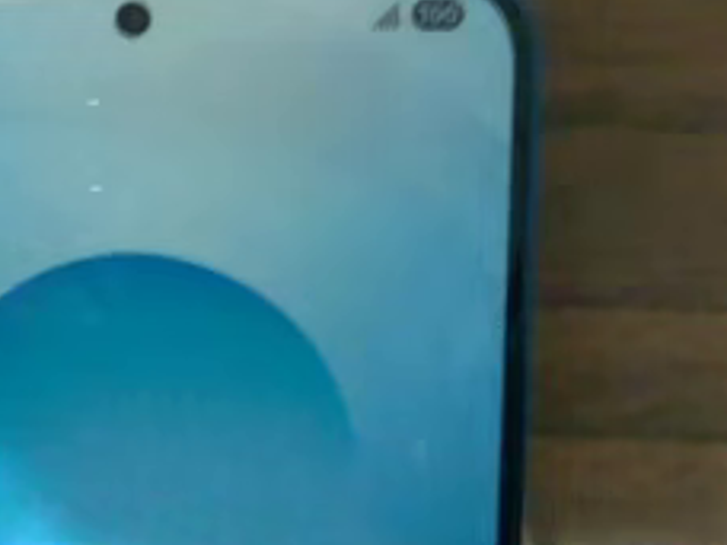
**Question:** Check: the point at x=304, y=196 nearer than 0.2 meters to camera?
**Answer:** yes

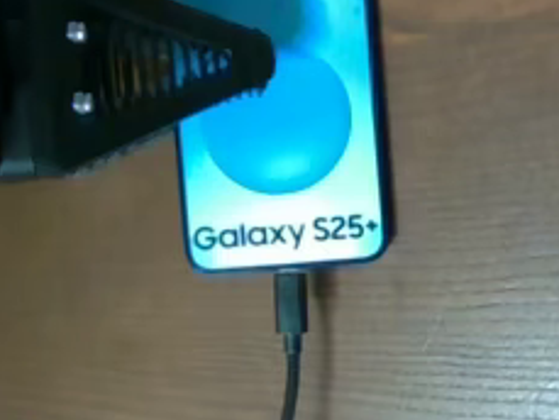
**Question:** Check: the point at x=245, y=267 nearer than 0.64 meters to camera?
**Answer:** yes

